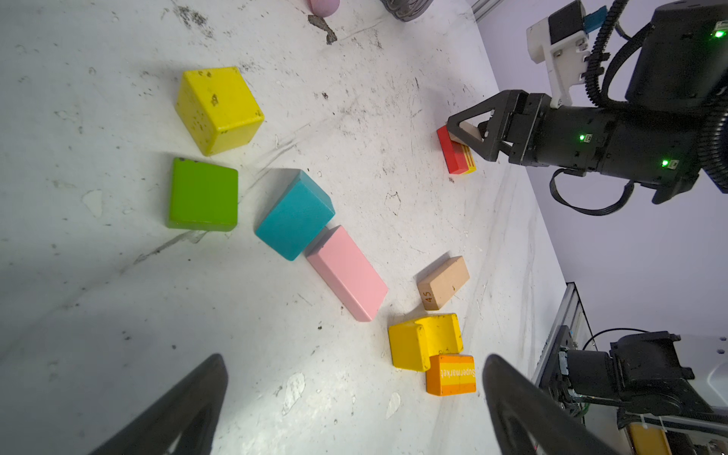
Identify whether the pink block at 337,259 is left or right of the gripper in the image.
To reach the pink block at 337,259, the hand has to go left.

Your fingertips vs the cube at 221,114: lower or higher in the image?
In the image, the fingertips appear lower than the cube at 221,114.

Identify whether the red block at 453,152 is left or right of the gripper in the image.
To reach the red block at 453,152, the hand has to go right.

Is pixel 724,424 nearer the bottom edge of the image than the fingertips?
Yes.

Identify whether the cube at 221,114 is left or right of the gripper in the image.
To reach the cube at 221,114, the hand has to go left.

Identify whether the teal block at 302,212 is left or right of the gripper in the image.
To reach the teal block at 302,212, the hand has to go left.

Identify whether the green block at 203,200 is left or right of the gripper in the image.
To reach the green block at 203,200, the hand has to go left.

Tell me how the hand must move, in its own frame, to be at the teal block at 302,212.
In the end effector's frame, the offset from the fingertips to the teal block at 302,212 is 32 mm to the left, 24 mm up and 81 mm forward.

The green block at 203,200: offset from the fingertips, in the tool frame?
The TCP reaches the green block at 203,200 after a tool-frame translation of 75 mm to the left, 41 mm up and 58 mm forward.

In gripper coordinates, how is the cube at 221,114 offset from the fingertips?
The hand-frame displacement from the fingertips to the cube at 221,114 is 66 mm to the left, 76 mm up and 77 mm forward.

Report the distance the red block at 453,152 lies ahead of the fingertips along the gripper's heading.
Along the tool axis, the red block at 453,152 sits beyond the tool tip by 278 mm.

